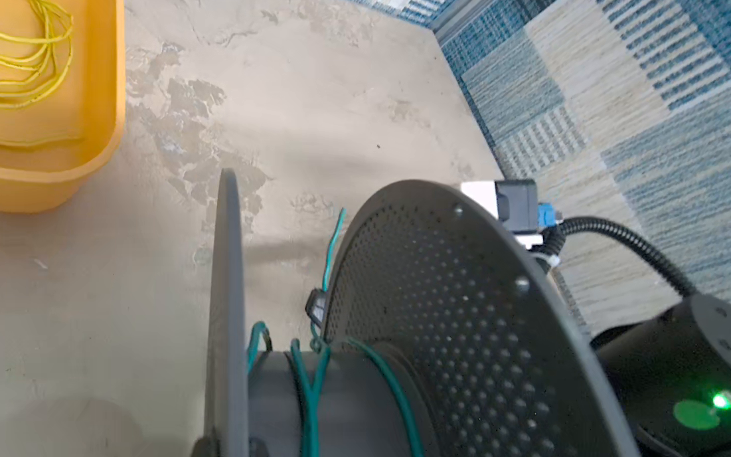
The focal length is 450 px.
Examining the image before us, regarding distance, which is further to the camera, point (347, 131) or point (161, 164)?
point (347, 131)

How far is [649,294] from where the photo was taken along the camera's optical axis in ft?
2.314

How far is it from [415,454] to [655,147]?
67.5cm

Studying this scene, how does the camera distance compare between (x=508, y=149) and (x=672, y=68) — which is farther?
(x=508, y=149)

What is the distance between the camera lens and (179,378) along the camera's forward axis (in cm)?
27.0

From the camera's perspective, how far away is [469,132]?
73.1 cm

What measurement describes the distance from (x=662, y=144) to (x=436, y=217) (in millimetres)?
653

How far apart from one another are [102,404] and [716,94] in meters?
0.726

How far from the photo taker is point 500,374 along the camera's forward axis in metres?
0.111

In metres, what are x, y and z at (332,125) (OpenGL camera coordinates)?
(-0.040, 0.107, -0.499)

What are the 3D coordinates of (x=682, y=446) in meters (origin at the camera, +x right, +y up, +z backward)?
(0.147, -0.099, -0.278)

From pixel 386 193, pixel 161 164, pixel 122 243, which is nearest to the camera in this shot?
pixel 386 193

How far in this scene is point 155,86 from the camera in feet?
1.127

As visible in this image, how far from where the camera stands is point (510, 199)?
0.295m

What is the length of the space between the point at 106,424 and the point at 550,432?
0.763 feet

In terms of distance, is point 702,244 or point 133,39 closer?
point 133,39

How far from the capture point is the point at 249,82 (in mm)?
431

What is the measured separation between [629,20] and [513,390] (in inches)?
28.48

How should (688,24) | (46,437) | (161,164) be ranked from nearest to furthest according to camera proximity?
(46,437) < (161,164) < (688,24)

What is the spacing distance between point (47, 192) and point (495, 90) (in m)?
0.737

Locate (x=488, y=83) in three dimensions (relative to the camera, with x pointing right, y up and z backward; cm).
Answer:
(18.8, 22.7, -82.1)

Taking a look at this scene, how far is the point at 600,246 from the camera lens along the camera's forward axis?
735 millimetres

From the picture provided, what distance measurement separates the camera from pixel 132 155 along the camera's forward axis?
303 millimetres
